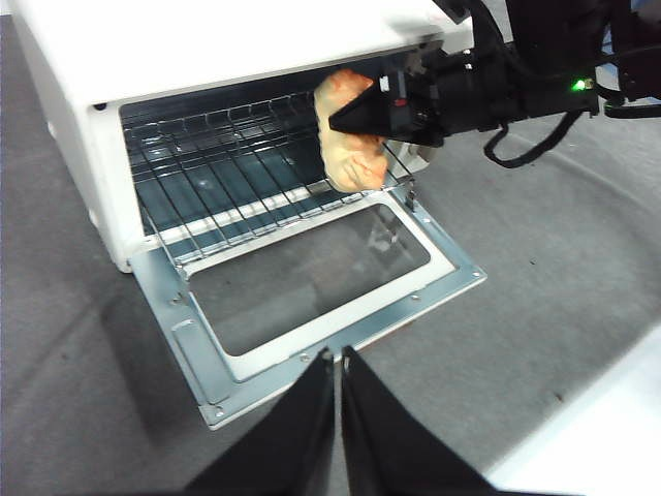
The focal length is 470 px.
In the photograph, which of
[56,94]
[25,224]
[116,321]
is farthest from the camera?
[25,224]

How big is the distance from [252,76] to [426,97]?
13.5 centimetres

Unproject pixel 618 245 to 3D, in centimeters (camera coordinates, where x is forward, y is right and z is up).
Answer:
(59.1, 35.1, 0.4)

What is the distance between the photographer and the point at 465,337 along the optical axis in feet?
1.521

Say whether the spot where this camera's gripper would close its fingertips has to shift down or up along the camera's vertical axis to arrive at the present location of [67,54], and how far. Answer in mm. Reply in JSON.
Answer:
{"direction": "up", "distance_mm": 146}

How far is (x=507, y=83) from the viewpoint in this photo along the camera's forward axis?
333 mm

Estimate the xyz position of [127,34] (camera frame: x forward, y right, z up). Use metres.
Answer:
(0.305, -0.136, 0.138)

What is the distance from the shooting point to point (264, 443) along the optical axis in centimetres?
7.7

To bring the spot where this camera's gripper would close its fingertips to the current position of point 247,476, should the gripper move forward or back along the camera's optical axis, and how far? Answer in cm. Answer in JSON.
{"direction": "back", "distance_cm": 5.5}

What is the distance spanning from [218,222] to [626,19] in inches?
13.26

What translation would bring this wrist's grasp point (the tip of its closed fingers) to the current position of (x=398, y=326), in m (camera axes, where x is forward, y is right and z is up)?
(0.284, 0.051, -0.038)

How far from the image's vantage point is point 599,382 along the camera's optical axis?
46.1 centimetres

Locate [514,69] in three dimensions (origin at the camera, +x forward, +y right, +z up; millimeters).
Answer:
(325, 122, 123)

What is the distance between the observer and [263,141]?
489 mm

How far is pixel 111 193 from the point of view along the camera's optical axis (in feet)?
1.063

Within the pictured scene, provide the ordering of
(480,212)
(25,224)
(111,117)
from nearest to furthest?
(111,117)
(25,224)
(480,212)

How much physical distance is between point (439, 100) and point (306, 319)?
22.4 cm

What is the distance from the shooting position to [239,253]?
459 millimetres

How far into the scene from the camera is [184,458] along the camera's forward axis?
0.349 metres

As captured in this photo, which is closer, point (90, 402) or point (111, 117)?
point (111, 117)

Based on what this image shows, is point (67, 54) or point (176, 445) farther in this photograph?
point (176, 445)

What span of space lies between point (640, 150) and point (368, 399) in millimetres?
822

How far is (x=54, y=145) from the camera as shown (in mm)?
506

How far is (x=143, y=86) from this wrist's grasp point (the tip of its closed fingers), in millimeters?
231

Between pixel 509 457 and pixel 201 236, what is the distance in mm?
327

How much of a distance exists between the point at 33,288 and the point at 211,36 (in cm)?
26.3

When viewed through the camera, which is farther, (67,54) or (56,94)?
(56,94)
